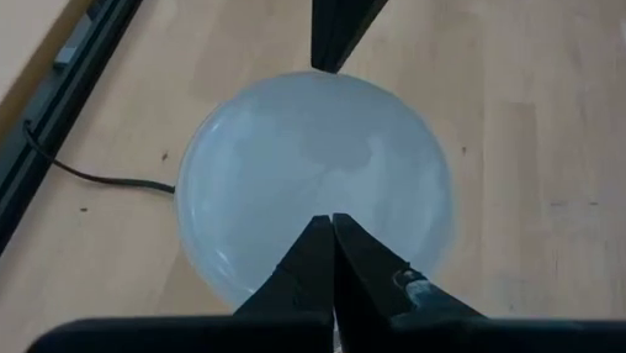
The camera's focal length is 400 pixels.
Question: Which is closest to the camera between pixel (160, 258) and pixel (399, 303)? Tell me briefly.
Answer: Looks like pixel (399, 303).

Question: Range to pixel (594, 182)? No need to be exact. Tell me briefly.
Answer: Depth: 13 inches.

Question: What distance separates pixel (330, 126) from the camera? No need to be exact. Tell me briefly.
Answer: I'd say 6 inches.

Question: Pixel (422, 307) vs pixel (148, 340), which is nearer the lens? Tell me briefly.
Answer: Pixel (148, 340), it seems.

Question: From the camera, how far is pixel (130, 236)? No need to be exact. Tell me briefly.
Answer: Estimated at 12 inches.

